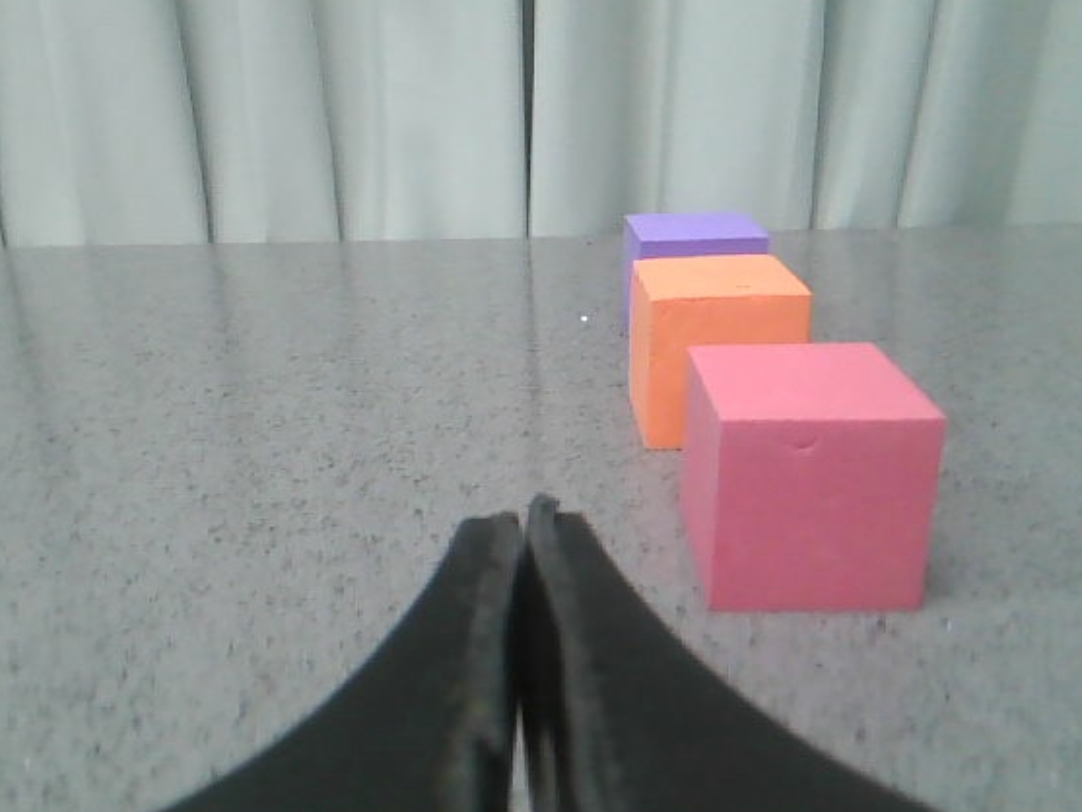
If you had to point to where the orange cube at pixel (715, 298) isn't, would you point right or left of centre?
Left
If the image were displayed upside down on a monitor, which of the orange cube at pixel (715, 298) or the pink-red cube at pixel (814, 439) would a viewer see further down the screen?
The orange cube
